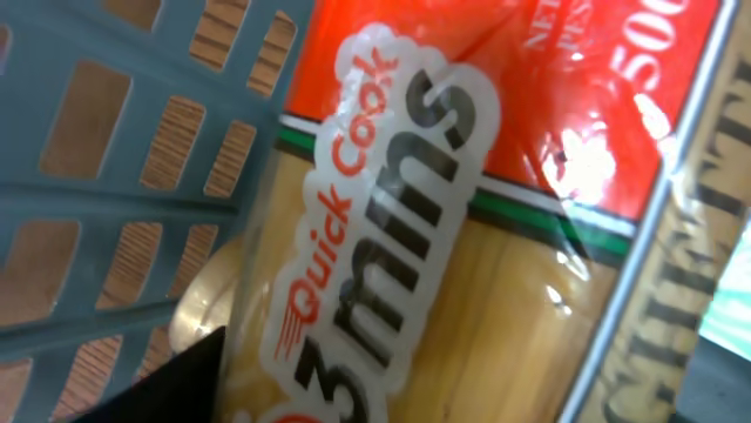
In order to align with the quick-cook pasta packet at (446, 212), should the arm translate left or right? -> Right
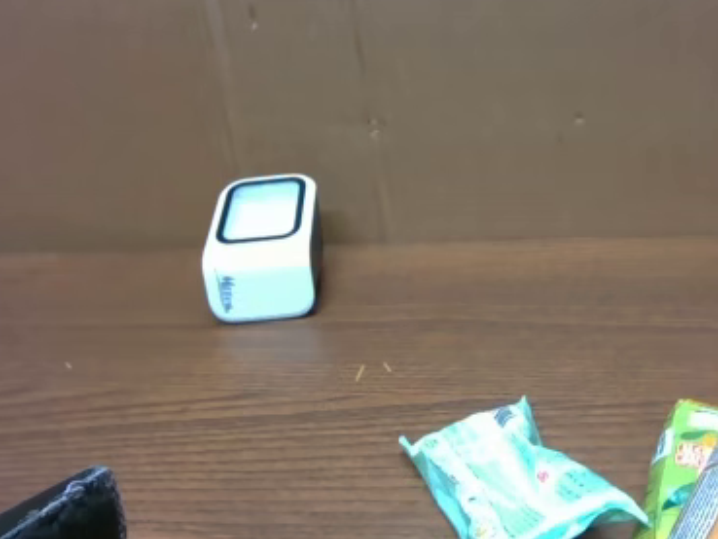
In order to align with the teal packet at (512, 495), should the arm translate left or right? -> Right
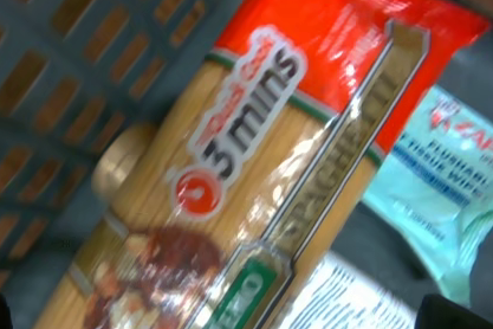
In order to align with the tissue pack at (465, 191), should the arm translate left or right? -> Right
